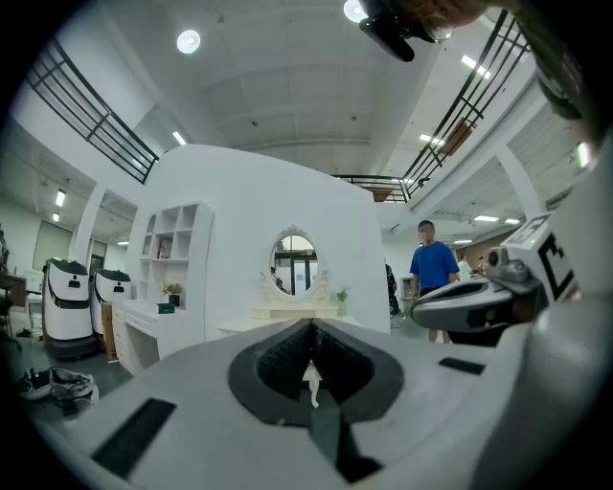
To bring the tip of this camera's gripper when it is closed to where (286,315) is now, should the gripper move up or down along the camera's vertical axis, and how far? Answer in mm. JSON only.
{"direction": "down", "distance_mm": 534}

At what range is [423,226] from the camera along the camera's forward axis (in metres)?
1.377

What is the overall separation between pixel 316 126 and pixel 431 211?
4.400m

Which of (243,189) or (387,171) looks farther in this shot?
(387,171)

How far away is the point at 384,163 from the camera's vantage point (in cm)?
435.2

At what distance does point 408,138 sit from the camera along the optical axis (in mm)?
3496

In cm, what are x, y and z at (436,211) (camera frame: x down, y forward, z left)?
(-77.1, 253.0, -294.0)

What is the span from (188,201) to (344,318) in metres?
2.390

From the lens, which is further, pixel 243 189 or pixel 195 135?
pixel 195 135

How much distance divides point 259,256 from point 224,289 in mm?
508

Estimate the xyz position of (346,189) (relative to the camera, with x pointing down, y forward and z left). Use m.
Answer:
(-0.641, 1.541, -0.464)

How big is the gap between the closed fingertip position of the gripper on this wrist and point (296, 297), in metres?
1.183

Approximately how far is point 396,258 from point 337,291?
330.5 cm

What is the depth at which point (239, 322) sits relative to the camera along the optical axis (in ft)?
3.193

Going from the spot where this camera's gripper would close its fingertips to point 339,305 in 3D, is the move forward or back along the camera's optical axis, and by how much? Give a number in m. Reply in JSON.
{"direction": "forward", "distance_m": 1.025}

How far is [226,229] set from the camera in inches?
59.04

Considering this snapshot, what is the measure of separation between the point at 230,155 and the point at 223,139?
3995 mm

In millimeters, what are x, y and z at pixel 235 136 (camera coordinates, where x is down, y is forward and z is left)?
(-3983, 4200, 2558)

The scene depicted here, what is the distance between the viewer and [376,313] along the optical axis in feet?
3.797

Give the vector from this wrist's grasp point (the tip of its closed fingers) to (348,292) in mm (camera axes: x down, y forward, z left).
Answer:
(372, 1120, -377)

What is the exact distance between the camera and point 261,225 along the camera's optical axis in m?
1.474

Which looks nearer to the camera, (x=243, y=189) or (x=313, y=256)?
(x=313, y=256)

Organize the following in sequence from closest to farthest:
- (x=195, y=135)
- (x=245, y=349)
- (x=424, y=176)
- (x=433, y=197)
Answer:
1. (x=245, y=349)
2. (x=433, y=197)
3. (x=424, y=176)
4. (x=195, y=135)

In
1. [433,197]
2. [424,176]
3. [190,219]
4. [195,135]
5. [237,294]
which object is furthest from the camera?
[195,135]

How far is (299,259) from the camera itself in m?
1.357

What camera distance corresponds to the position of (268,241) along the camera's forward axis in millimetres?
1420

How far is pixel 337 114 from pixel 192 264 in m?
5.466
